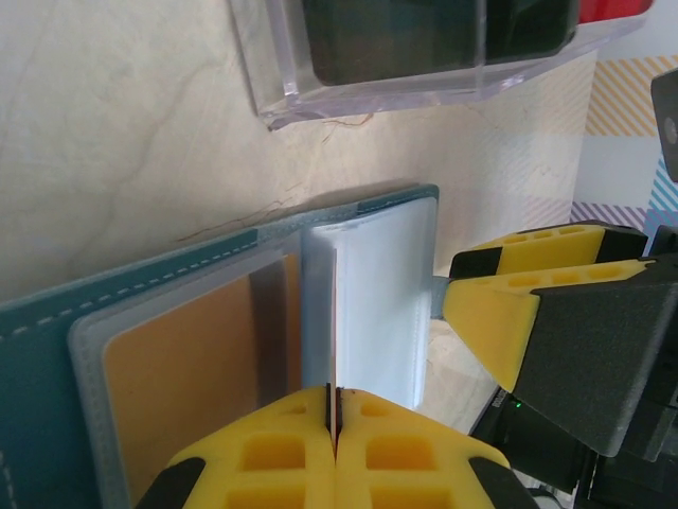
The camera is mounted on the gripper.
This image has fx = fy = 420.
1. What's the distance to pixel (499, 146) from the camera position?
About 24.1 cm
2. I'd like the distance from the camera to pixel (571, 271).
About 13.6 cm
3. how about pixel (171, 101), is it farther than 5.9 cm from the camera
Yes
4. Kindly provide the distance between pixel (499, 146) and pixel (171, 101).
About 20.9 cm
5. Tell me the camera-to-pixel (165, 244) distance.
About 8.5 cm
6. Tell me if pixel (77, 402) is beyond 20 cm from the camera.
No
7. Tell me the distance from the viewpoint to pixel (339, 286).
About 12.5 cm
